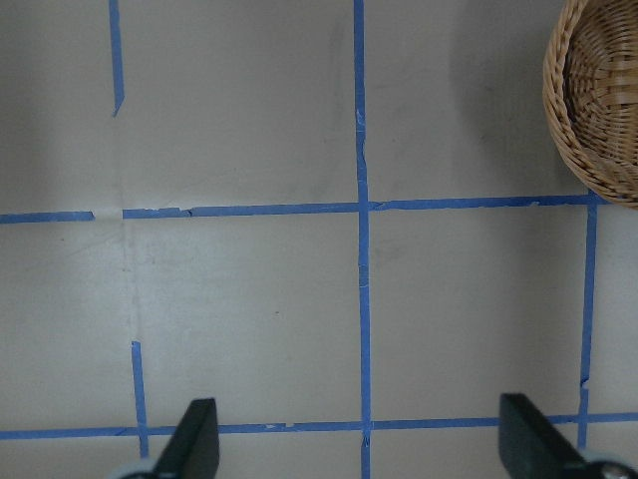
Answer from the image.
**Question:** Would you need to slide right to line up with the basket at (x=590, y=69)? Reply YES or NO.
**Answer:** YES

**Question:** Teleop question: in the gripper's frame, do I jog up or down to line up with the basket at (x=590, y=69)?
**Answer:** up

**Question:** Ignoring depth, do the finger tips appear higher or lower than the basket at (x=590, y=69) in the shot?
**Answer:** lower

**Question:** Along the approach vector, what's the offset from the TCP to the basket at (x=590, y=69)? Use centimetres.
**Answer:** about 30.3 cm

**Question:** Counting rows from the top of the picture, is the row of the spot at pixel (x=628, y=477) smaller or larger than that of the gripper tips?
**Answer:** larger

